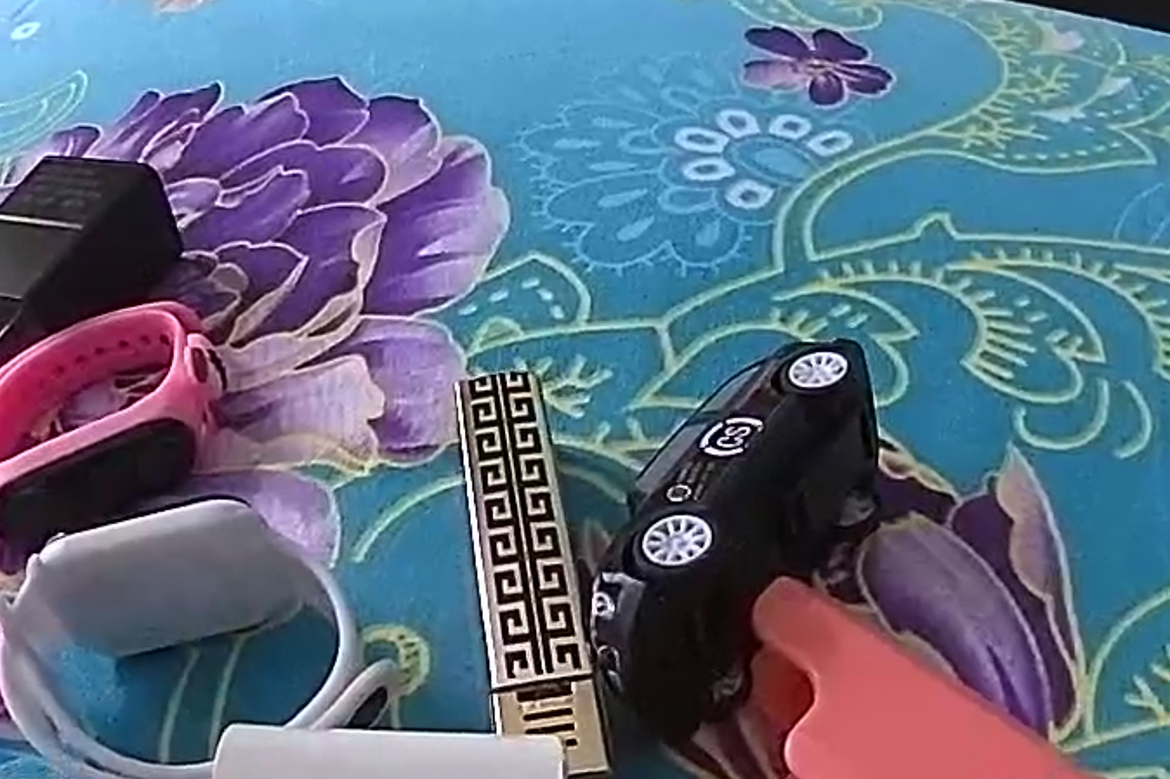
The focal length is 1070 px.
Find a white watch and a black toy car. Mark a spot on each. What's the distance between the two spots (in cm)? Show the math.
White watch: pixel (172, 630), depth: about 17.4 cm
Black toy car: pixel (736, 509), depth: about 15.4 cm
Offset across the image: about 9.3 cm
Depth offset = 17.4 - 15.4 = 2.0 cm
Total distance = sqrt(offset across the image^2 + depth offset^2) = sqrt(9.3^2 + 2.0^2) = 9.5 cm
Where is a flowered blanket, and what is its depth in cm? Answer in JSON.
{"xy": [693, 144], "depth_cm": 26.0}
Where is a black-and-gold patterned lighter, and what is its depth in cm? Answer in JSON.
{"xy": [528, 578], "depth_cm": 16.3}
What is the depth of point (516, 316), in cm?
22.7
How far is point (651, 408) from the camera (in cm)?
20.6
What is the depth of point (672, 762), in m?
0.160
